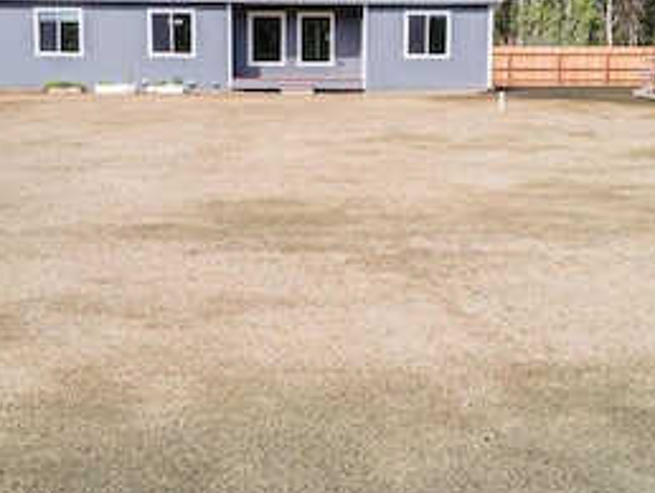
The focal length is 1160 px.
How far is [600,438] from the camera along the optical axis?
7730 mm

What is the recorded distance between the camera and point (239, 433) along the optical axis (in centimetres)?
779

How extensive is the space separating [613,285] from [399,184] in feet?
22.2

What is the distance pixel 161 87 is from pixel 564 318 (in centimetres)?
2791

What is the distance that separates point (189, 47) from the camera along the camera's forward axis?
38631 millimetres

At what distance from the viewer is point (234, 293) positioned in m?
11.5

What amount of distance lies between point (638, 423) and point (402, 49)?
106ft

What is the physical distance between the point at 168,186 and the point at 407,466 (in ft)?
37.1

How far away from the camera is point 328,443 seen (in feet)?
25.1

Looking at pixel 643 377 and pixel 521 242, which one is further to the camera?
pixel 521 242

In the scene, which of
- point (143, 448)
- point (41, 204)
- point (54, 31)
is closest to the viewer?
point (143, 448)

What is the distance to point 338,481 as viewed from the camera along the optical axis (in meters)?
7.03

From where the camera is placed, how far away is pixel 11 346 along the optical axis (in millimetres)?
9707

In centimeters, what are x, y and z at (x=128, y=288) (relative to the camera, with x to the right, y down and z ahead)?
(-200, 42, 1168)

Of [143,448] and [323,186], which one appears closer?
[143,448]

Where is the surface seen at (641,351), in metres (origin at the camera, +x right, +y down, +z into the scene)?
(2.58, 0.87, 9.59)

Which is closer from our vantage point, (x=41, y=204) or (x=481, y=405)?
(x=481, y=405)

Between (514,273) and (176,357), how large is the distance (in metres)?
4.34

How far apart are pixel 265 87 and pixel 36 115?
37.4 feet

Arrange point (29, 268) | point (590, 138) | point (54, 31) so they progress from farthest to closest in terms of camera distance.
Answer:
point (54, 31) → point (590, 138) → point (29, 268)

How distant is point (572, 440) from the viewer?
768cm

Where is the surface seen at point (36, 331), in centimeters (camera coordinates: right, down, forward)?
(-254, 74, 1016)

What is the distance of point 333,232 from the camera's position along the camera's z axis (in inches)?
567
